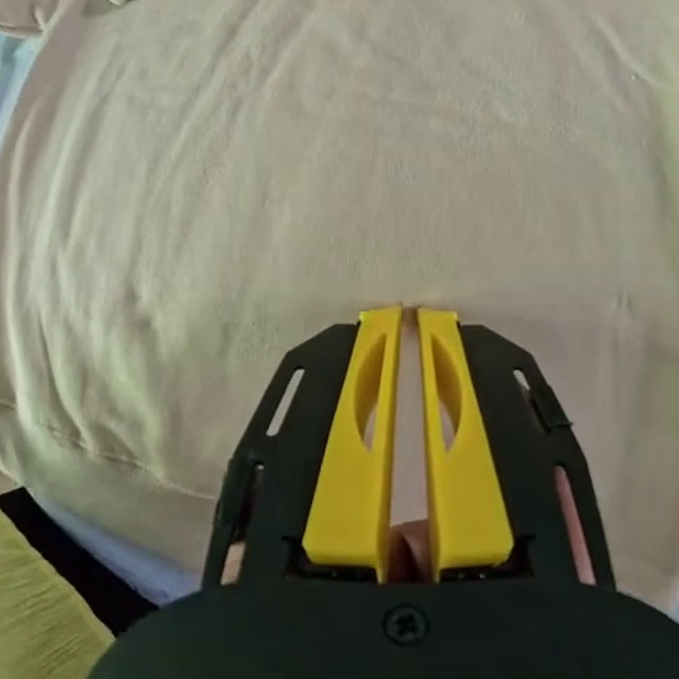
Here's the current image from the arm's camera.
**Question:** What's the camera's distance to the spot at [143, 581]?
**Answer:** Approx. 23.6 centimeters

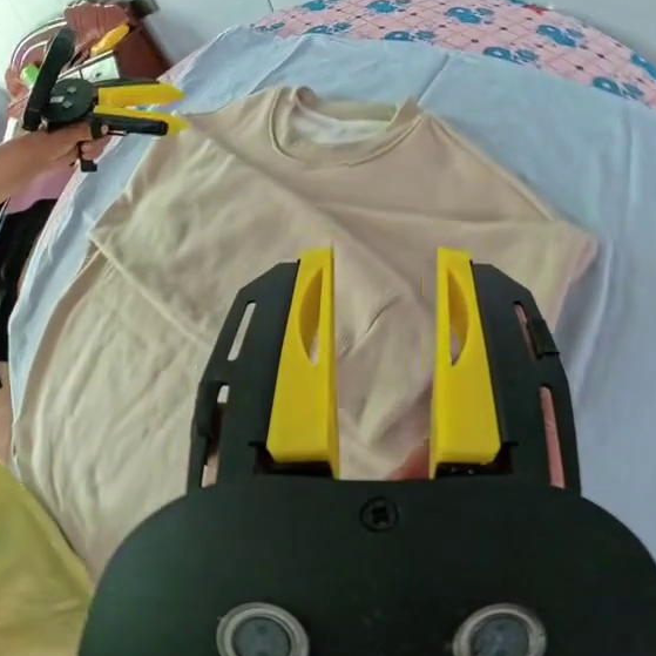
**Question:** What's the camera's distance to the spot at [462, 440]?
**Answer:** Approx. 6.3 centimeters

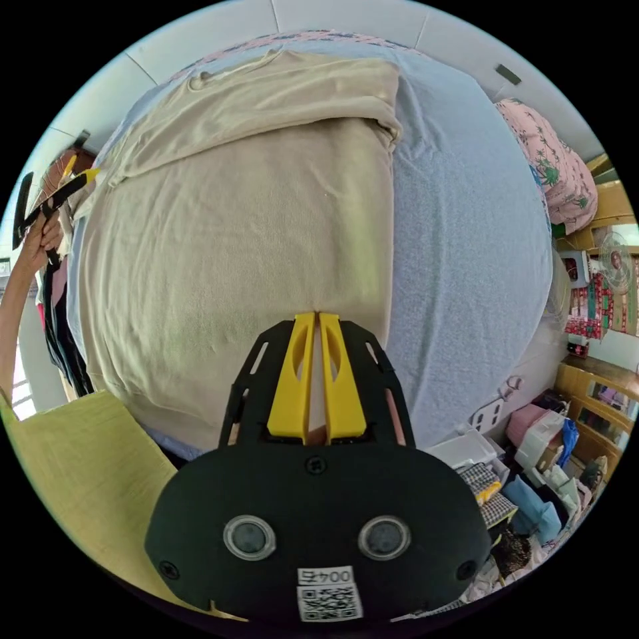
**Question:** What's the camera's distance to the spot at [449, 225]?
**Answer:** Approx. 16.0 centimeters

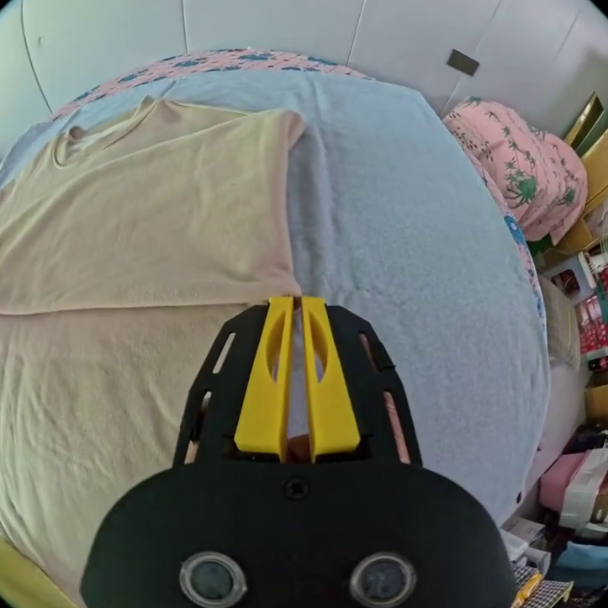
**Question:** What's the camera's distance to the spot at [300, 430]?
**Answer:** Approx. 15.4 centimeters

